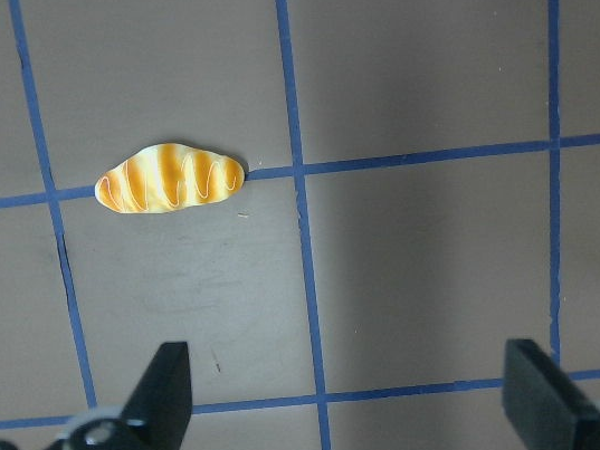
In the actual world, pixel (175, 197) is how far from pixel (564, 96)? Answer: 36.2 centimeters.
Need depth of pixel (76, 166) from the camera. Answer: 49.7 centimeters.
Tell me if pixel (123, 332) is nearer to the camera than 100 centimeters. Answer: Yes.
